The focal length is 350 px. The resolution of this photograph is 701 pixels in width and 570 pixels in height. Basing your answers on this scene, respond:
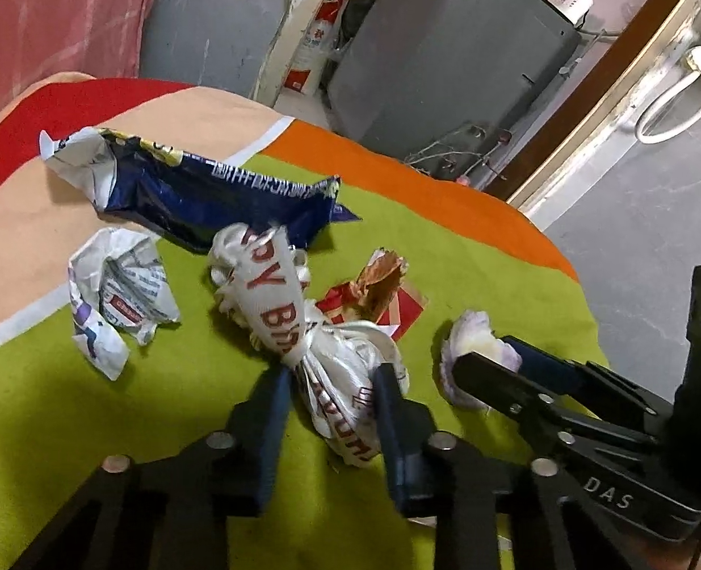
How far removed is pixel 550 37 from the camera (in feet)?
2.454

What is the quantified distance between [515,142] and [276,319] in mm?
1062

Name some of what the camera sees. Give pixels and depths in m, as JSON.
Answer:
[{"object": "knotted white plastic bag", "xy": [326, 357], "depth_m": 0.109}, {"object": "red wrapper", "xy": [382, 294], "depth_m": 0.131}, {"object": "crumpled white wrapper", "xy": [121, 294], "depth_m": 0.088}, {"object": "blue snack packet", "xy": [212, 192], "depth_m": 0.111}]

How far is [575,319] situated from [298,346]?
24.0 centimetres

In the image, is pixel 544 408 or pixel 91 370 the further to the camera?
pixel 544 408

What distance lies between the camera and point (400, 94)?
92.4cm

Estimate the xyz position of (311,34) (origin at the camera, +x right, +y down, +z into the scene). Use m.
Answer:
(-0.140, -1.010, 1.134)

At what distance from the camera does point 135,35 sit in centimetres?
29.2

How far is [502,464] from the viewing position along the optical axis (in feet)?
0.232

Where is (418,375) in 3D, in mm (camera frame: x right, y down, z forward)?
(31, 41, 154)

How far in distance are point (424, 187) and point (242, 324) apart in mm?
180

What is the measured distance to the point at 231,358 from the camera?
4.58 inches

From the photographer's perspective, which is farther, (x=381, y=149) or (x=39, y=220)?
(x=381, y=149)

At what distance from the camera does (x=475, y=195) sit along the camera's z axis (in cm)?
28.9

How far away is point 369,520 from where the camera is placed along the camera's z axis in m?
0.102

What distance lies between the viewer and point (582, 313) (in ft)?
0.832

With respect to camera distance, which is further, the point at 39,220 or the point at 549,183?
the point at 549,183

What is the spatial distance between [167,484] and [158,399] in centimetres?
4.4
